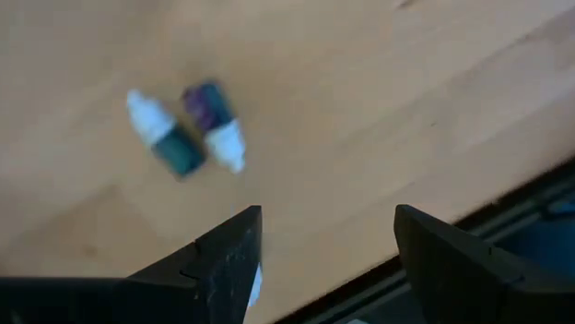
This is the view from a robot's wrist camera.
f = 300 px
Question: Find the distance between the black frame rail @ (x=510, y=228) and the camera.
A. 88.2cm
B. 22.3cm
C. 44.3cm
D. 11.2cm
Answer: B. 22.3cm

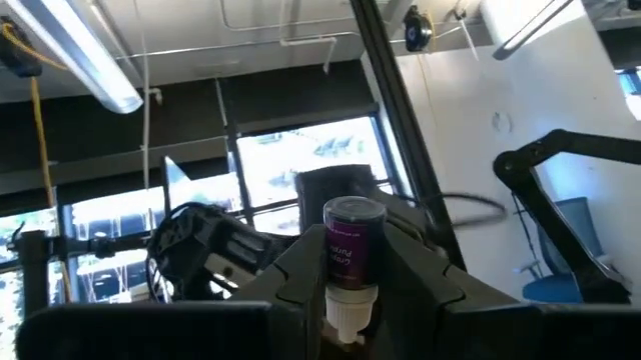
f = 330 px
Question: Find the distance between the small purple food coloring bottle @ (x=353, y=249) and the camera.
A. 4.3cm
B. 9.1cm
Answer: B. 9.1cm

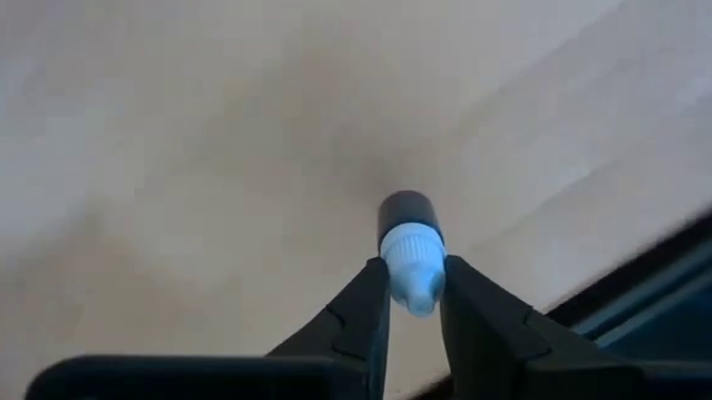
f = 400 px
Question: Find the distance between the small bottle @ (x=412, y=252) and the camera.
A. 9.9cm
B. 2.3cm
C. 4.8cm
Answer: A. 9.9cm

